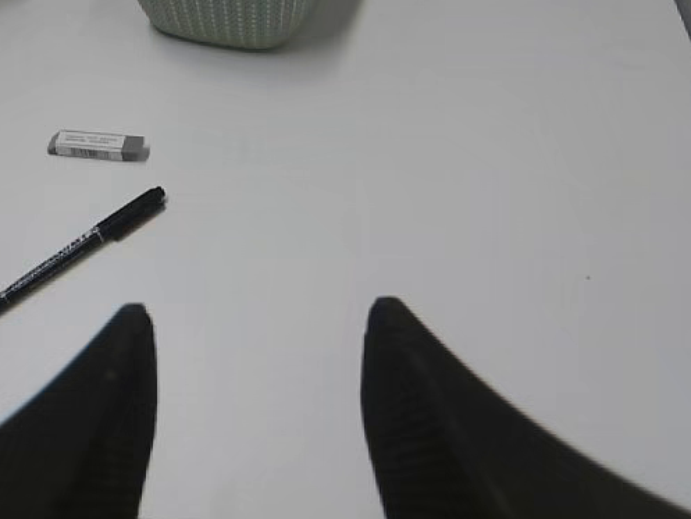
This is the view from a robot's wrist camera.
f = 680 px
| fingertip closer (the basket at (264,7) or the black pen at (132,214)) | The black pen |
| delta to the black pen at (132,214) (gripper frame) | Left: 7.4 cm; down: 9.9 cm; forward: 27.5 cm |
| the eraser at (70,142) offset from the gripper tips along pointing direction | 32.7 cm |
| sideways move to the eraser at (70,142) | Left: 11.9 cm |
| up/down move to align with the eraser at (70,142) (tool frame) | Down: 7.0 cm |
